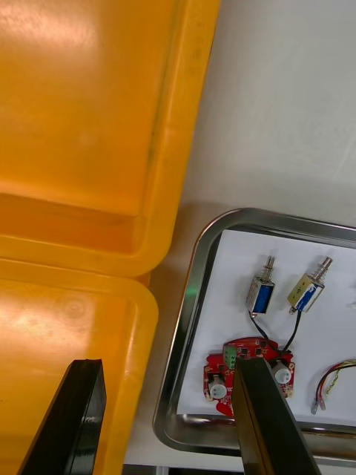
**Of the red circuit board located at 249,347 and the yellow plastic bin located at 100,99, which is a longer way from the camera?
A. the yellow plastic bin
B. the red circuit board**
B

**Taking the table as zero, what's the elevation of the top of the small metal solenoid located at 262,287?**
0.017 m

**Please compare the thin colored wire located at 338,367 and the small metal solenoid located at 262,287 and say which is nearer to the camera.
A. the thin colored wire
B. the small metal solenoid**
B

